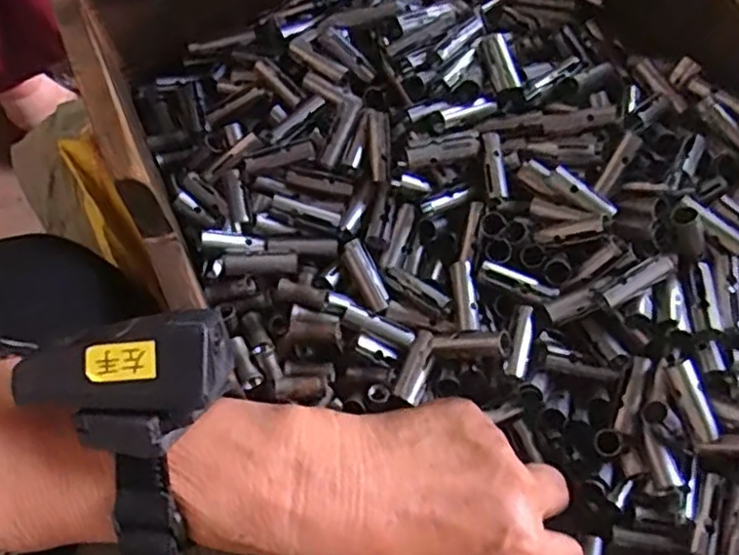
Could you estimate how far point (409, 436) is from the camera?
0.880 ft

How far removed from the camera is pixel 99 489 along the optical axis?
0.810 feet

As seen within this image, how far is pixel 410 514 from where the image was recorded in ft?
0.820

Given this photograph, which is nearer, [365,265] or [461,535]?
[461,535]

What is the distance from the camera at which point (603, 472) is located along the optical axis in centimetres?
31.2

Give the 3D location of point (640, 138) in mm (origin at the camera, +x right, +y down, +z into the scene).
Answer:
(137, -71, 342)

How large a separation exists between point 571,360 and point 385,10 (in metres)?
0.221

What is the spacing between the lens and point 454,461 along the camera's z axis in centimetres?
26.3

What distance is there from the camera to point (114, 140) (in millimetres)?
316

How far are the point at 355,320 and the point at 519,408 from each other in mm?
91

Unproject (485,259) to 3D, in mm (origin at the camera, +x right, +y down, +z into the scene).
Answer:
(58, -9, 337)

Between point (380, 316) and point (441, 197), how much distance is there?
0.227 feet

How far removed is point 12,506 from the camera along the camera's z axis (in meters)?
0.244

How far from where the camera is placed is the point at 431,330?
337mm

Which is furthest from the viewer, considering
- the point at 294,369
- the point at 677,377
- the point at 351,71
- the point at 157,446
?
the point at 351,71

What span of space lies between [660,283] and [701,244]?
2.7 cm

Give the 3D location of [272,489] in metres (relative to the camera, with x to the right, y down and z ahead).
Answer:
(-0.036, 0.078, 0.248)

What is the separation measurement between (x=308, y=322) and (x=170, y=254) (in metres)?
0.078

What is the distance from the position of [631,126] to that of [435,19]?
12.3 centimetres

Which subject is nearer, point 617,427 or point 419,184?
point 617,427

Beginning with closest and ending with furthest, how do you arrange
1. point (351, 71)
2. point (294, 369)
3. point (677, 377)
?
point (677, 377) < point (294, 369) < point (351, 71)

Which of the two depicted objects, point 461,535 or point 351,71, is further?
point 351,71

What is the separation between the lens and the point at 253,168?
0.362 metres
